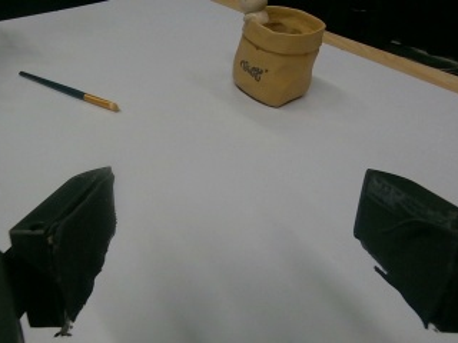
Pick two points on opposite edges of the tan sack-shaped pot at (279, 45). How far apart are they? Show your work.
Real size ≈ 7.6 cm
Edges: (239, 45), (313, 65)
Apparent size = sqrt((313 - 239)^2 + (65 - 45)^2) = 77 px
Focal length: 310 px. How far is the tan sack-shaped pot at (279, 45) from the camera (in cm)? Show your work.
Distance = focal length * real size / apparent size = 310 * 7.6 / 77 = 30.6 cm
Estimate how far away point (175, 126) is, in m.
0.300
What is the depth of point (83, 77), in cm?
36.5
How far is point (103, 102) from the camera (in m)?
0.318
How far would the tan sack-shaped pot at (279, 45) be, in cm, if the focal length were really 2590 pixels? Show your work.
Distance = focal length * real size / apparent size = 2590 * 7.6 / 77 = 255.6 cm
